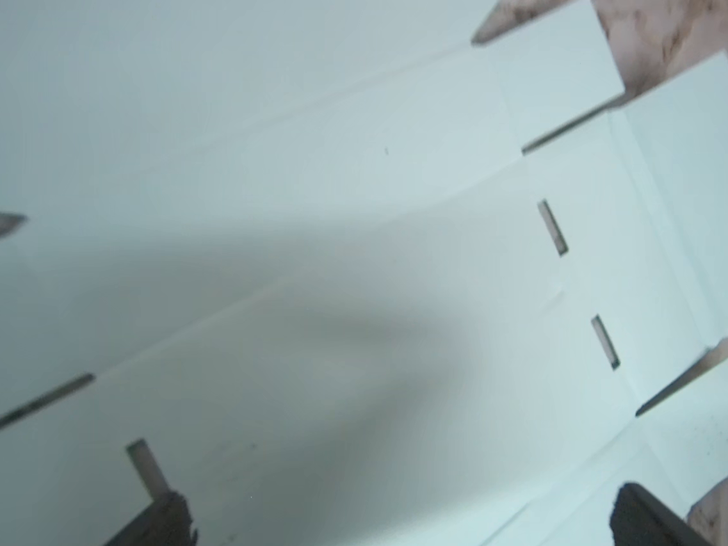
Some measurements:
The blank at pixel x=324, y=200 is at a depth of 5.3 inches.
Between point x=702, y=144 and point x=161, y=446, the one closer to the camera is point x=161, y=446.
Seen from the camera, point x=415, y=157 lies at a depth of 5.6 inches.
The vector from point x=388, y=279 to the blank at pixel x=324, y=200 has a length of 1.2 inches.
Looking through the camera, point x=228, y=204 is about 5.0 inches away.
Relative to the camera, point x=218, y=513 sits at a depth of 4.7 inches.
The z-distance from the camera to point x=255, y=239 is 5.1 inches.
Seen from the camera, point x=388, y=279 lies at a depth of 5.4 inches.
